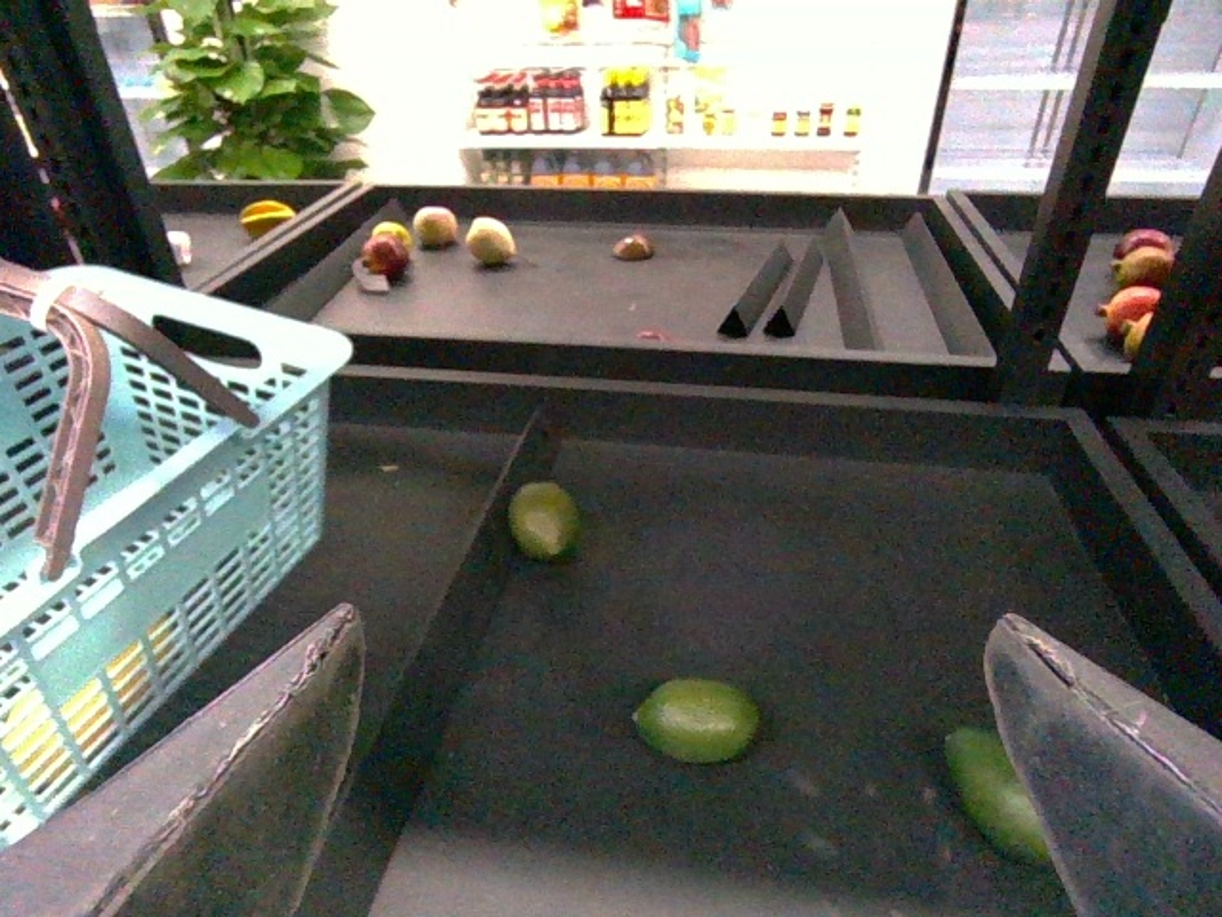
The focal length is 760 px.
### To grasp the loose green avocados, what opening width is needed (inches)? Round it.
2in

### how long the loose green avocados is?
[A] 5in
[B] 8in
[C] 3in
[C]

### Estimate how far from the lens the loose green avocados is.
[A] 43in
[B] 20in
[B]

